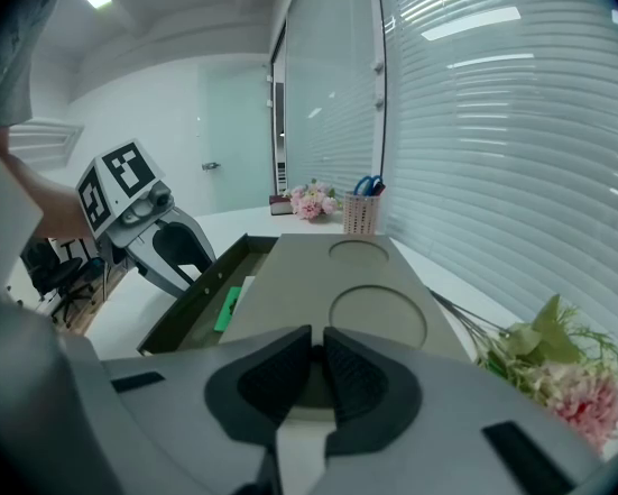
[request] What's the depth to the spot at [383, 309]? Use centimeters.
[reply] 13.3cm
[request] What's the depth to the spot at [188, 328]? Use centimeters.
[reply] 15.2cm
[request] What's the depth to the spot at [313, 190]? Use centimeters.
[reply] 48.5cm
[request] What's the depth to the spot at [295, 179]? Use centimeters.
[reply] 113.9cm
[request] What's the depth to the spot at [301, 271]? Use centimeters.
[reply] 17.9cm
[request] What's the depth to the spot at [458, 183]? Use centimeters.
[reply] 22.9cm
